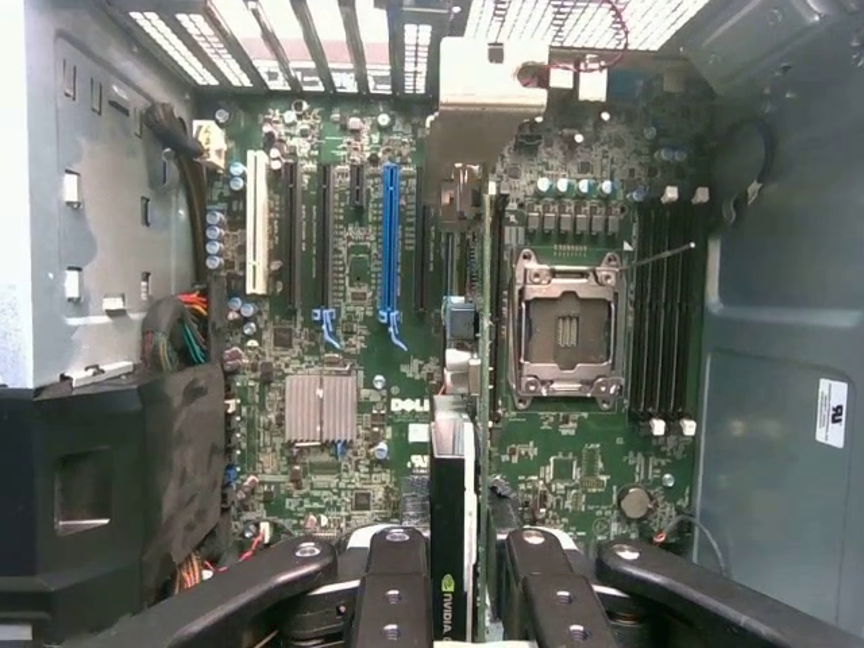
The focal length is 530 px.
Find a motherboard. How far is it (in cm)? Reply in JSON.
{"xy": [348, 280], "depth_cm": 33.8}
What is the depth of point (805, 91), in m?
0.260
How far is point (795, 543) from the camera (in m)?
0.259
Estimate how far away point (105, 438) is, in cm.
21.1
